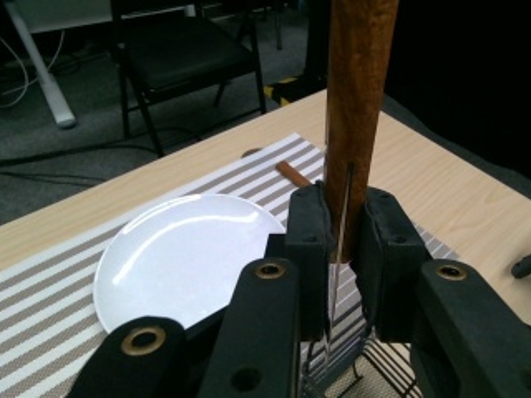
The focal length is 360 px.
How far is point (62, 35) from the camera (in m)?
1.868
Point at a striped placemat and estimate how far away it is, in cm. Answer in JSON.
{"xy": [30, 329], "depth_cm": 33.0}
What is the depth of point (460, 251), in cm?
42.8
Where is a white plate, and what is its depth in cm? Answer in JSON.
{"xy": [175, 259], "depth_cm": 38.6}
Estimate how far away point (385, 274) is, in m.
0.078
